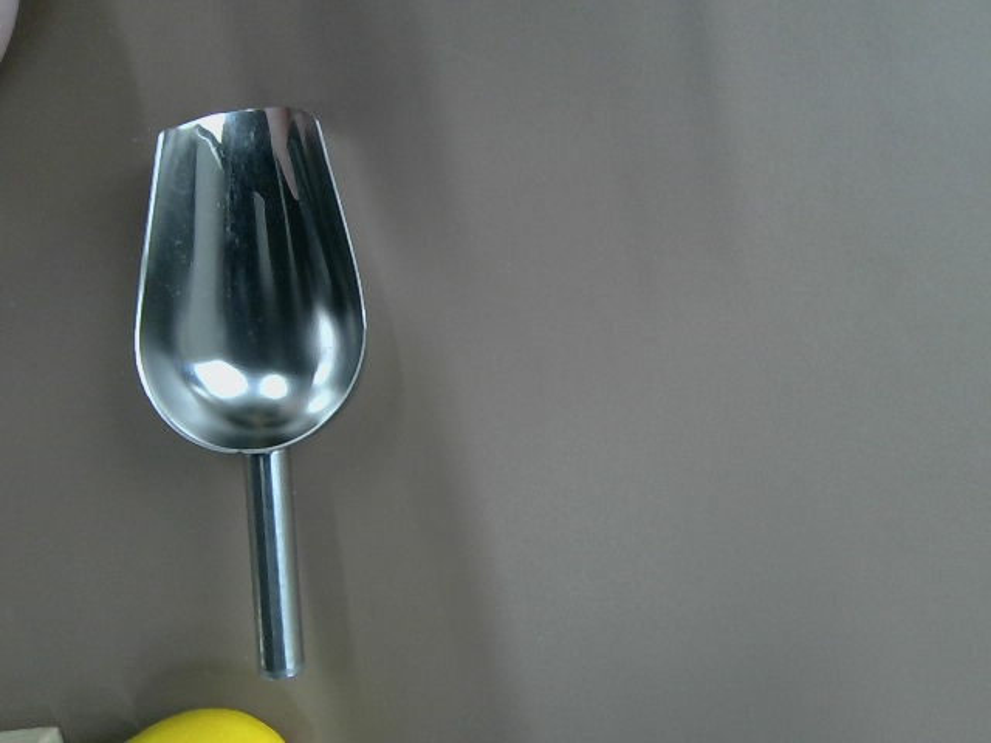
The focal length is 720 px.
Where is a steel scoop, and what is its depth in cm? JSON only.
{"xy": [256, 310], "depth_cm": 30.5}
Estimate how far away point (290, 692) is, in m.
0.360
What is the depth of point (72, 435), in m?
0.347
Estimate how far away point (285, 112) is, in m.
0.304
